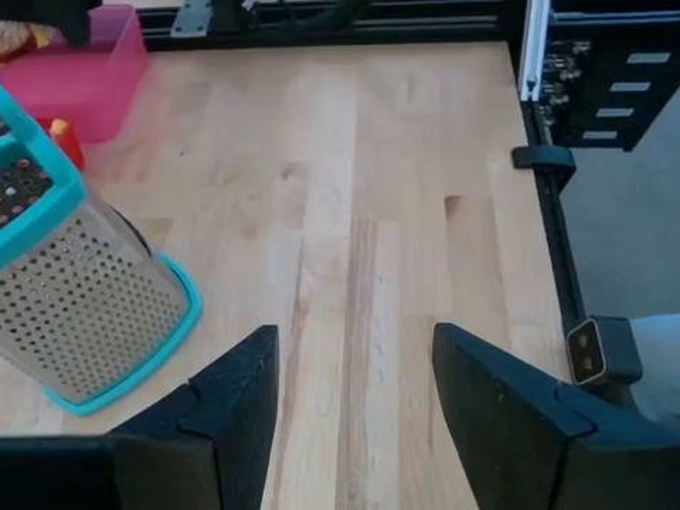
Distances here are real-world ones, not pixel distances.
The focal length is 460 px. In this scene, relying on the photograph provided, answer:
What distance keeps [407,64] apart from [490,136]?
15.3 cm

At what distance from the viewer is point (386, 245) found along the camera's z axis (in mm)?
448

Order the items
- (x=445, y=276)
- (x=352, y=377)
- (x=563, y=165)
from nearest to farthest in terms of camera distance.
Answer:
(x=352, y=377)
(x=445, y=276)
(x=563, y=165)

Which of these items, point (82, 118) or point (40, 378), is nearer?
point (40, 378)

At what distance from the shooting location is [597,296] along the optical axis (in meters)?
1.283

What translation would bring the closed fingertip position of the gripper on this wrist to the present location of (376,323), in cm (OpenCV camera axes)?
(2.8, 4.0, 29.7)

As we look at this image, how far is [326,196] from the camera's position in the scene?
18.97 inches

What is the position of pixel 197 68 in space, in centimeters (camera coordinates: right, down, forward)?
(-19.1, -24.9, 60.2)

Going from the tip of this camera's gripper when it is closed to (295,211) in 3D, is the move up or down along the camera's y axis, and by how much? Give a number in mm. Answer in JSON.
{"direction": "up", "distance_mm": 65}

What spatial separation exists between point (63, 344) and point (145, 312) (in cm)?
6.3

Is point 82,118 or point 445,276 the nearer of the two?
point 445,276

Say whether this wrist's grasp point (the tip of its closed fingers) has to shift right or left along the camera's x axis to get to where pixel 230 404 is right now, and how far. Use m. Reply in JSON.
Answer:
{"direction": "left", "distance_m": 0.019}

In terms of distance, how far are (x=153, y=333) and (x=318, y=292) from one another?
0.486 feet

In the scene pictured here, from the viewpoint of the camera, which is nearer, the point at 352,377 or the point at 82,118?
the point at 352,377

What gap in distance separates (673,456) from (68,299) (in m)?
0.326

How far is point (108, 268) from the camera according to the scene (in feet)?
1.004

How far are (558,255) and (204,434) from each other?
43.9 centimetres

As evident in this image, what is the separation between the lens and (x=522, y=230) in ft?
1.485

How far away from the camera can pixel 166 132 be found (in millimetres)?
542

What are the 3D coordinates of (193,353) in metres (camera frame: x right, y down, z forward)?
(-0.130, 0.087, 0.398)

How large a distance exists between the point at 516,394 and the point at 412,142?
1.546ft

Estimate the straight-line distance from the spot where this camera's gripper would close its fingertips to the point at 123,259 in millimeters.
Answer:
259

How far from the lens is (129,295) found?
0.334 meters

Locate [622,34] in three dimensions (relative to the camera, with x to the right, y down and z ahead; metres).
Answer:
(0.347, -0.272, 0.586)

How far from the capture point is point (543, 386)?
2.94 inches

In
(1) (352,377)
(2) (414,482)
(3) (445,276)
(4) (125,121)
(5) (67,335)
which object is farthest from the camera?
(4) (125,121)

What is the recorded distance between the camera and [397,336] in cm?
40.0
